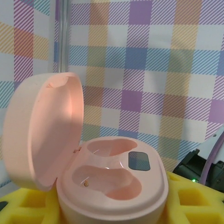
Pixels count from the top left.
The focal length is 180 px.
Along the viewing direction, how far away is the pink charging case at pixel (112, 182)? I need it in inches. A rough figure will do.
3 in
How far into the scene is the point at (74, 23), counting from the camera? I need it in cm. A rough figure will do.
82 cm
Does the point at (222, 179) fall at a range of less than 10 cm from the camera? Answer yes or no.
no
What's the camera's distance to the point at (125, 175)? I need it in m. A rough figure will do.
0.07 m
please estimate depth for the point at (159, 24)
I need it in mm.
707 mm
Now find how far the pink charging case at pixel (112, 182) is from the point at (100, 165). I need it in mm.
9 mm
